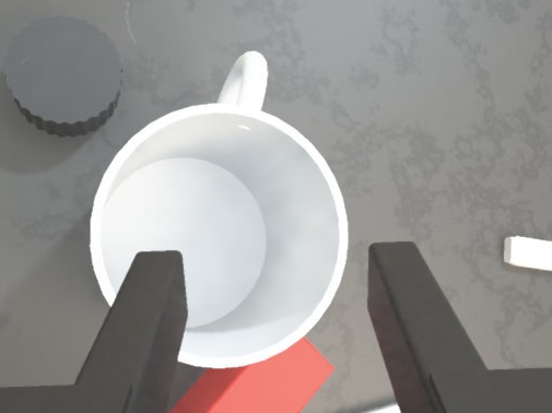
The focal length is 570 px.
[INFO] Tool tip up/down in camera frame to the block: down
[INFO] the plug L/R of the jaws: right
[INFO] the block sideways correction (m; positive means right): -0.010
[INFO] remaining stroke from the jaw tips to the mug (m): 0.132
[INFO] the plug forward separation from the jaw tips along the approach axis (m): 0.170
